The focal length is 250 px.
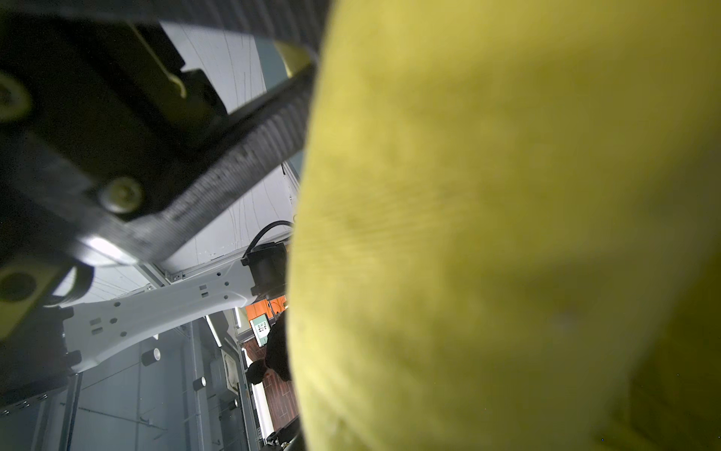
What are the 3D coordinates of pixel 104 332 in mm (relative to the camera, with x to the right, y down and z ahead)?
(-293, 115, 285)

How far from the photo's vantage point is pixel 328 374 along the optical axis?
0.060 meters

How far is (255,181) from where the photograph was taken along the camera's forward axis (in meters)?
0.066

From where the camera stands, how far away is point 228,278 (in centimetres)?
37.3

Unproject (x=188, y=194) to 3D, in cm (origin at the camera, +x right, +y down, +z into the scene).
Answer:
(-4.1, -0.6, 5.9)

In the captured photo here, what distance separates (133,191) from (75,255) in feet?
0.080

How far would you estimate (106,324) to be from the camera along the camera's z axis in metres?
0.287

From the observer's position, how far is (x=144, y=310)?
30.9 cm

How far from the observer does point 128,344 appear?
0.967 ft

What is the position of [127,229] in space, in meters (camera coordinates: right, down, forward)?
(-0.052, 0.001, 0.056)

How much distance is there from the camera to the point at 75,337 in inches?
10.64

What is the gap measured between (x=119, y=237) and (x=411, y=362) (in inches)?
2.74

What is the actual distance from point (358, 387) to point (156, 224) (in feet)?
0.191

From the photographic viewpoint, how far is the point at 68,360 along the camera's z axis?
10.38 inches

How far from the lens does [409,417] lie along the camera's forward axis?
5.4 centimetres
